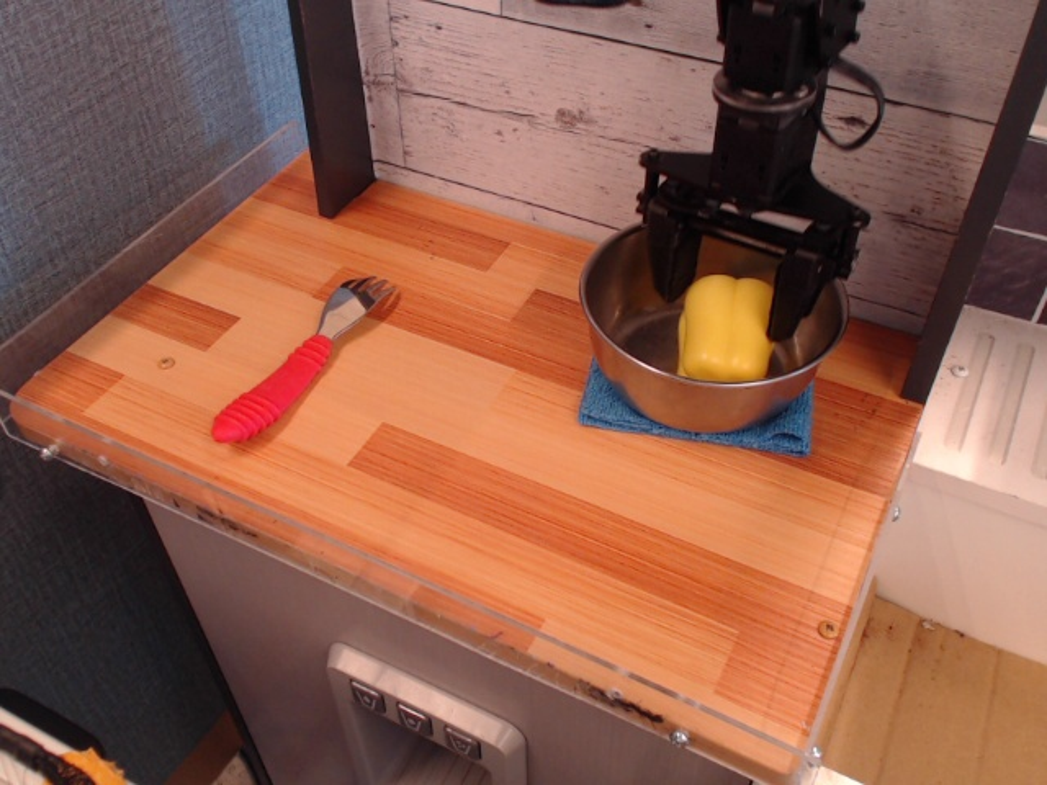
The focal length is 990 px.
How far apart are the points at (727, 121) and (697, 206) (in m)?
0.052
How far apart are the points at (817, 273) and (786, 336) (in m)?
0.036
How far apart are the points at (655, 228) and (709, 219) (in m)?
0.024
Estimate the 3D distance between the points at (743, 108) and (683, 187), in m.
0.065
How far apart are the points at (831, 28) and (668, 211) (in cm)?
10.3
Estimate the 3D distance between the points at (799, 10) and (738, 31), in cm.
2.3
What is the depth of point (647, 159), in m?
0.438
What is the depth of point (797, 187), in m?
0.419
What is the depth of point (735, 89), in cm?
38.7
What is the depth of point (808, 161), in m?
0.432
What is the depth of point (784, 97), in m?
0.377
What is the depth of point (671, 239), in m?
0.444
